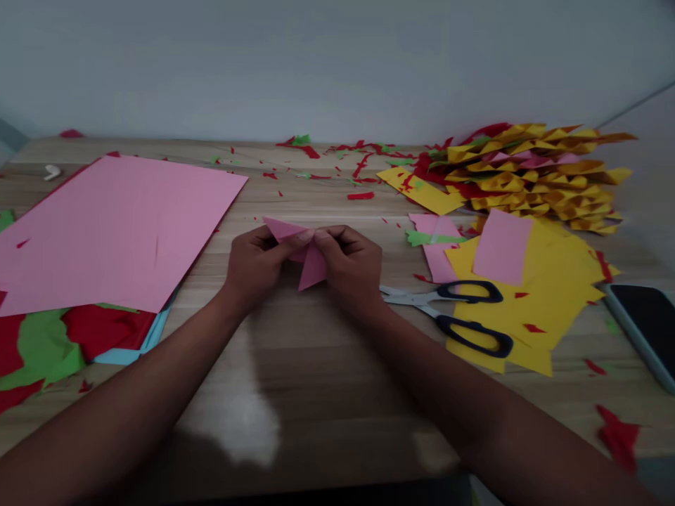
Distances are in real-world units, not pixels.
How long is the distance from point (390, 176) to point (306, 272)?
301 mm

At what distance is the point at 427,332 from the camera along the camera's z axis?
0.282 m

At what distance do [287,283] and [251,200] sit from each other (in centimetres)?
18.4

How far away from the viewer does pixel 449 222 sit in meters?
0.382

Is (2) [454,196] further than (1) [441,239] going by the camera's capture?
Yes

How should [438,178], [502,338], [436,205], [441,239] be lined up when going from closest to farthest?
[502,338] → [441,239] → [436,205] → [438,178]

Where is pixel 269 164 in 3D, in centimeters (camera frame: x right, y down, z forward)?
(-12.2, -20.9, 36.9)

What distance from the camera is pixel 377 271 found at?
226mm

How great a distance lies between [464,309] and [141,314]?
372 mm

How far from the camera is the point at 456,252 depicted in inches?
13.80

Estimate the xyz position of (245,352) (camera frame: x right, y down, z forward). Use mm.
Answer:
(-98, 139, 218)

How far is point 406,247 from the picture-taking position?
34.0cm

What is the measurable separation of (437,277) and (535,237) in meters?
0.181

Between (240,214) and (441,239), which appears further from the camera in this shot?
(441,239)

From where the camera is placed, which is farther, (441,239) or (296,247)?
(441,239)

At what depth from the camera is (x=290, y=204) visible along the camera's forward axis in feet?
1.103

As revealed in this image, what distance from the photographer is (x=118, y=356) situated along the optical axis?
17.8 centimetres

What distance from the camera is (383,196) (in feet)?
1.270

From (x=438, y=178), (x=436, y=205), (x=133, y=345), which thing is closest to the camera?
(x=133, y=345)

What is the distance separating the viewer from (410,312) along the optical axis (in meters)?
0.287

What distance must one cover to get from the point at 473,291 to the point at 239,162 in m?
0.441

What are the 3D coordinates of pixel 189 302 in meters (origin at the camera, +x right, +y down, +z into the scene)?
(-0.176, 0.079, 0.232)

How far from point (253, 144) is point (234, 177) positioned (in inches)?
4.72
